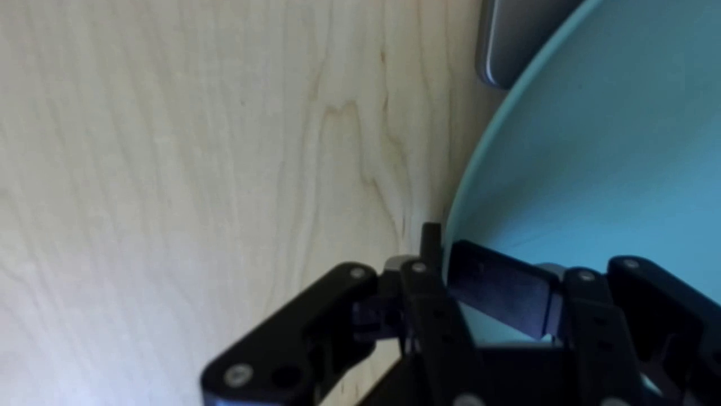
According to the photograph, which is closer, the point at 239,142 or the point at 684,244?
the point at 239,142

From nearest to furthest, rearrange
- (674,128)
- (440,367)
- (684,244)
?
(440,367) < (674,128) < (684,244)

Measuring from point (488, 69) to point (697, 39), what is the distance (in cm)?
7.1

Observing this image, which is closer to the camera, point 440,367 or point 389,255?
point 440,367

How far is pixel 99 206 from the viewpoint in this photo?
0.15m

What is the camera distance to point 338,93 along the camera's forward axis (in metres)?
0.15

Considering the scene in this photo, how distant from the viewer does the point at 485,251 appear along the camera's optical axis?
13.5 centimetres

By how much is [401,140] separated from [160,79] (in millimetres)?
85

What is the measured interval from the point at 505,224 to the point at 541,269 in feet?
0.12

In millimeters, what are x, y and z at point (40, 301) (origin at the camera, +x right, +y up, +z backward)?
(-127, -38, -162)

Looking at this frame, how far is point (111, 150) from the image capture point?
14.4cm

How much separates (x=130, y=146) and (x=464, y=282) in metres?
0.12

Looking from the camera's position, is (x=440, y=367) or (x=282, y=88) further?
(x=282, y=88)

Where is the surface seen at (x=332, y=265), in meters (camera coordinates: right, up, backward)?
(-0.013, -0.026, -0.173)

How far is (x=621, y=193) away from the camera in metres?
0.16

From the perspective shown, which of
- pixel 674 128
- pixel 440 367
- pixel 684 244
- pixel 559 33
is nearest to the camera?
pixel 440 367

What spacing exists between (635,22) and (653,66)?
1.7cm

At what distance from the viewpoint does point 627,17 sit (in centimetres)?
13.4

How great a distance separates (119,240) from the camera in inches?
6.17

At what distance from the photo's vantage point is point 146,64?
13.4cm

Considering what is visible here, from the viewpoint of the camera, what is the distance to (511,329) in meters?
0.10

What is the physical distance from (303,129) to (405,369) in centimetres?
9.2

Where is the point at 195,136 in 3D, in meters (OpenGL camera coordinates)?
(-0.059, 0.024, -0.145)
